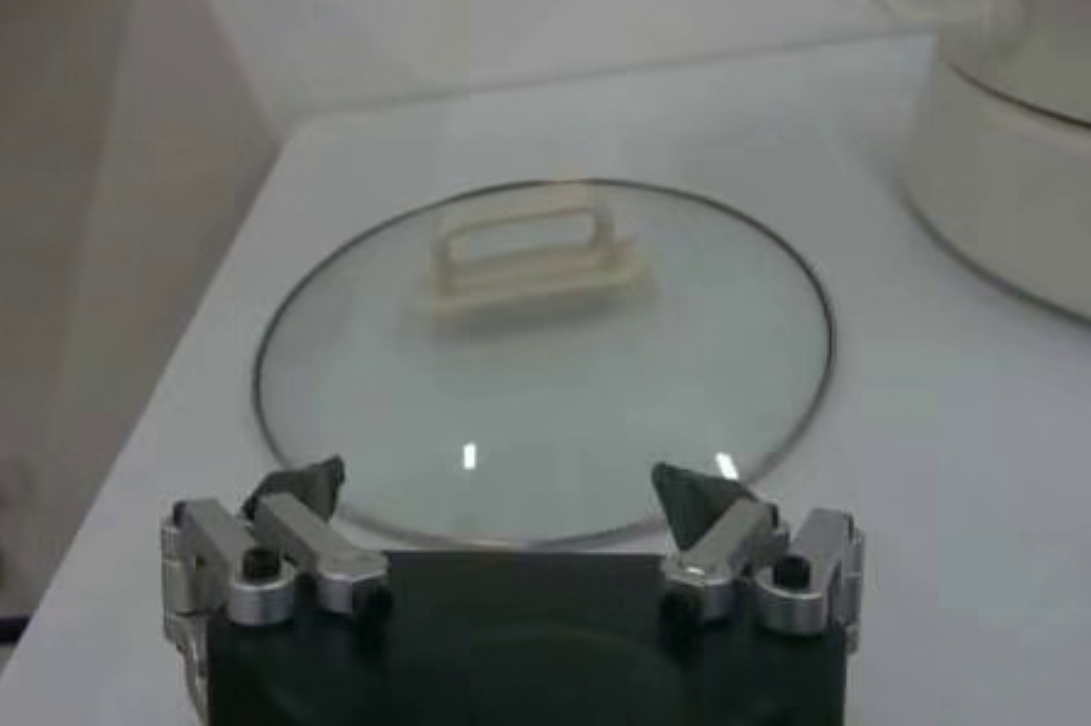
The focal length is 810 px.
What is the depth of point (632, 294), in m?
0.41
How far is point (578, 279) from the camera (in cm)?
37.4
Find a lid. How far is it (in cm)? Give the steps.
Location: (563, 333)
Opposite edges: (256, 376), (833, 352)
Size in pixels = √((833 - 256)² + (376 - 352)²) = 577 px
Actual size ≈ 27.0 cm
Depth = focal length · actual size / size in pixels = 810 · 27.0 / 577 = 37.9 cm
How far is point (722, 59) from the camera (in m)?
0.64
